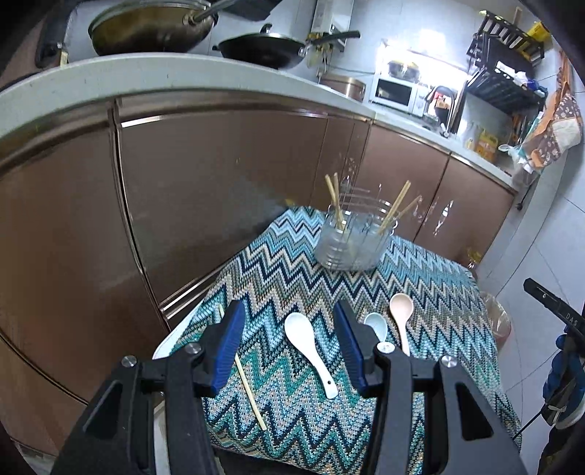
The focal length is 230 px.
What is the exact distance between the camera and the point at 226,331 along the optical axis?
0.090 meters

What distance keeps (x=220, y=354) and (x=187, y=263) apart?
328 millimetres

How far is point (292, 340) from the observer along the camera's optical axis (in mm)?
288

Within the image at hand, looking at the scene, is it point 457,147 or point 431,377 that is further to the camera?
point 457,147

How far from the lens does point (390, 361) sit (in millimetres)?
69

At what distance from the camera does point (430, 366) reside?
6.8cm

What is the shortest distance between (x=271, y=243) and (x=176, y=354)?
1.310ft

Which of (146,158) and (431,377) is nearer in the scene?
(431,377)

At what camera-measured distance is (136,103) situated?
0.162m

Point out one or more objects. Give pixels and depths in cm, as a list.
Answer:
- white spoon [310,352]: 28.0 cm

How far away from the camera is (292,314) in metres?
0.315

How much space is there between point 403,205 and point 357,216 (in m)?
0.924

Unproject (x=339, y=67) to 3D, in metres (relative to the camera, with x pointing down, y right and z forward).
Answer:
(-1.382, 0.388, 1.299)

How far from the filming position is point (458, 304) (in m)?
0.399

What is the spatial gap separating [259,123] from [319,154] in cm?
32.3

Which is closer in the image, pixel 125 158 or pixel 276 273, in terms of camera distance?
pixel 125 158

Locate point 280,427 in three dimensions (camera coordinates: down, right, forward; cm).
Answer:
(21.0, -1.0, 19.8)

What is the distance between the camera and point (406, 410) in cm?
4.7
